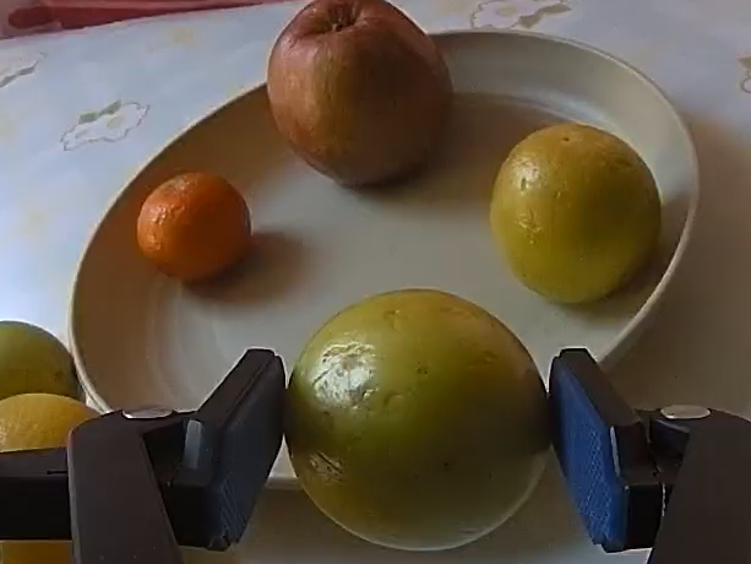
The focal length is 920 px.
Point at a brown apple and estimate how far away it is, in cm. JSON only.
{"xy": [360, 88], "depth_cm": 29.0}
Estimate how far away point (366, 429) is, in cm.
12.4
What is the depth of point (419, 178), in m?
0.31
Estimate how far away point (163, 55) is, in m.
0.46
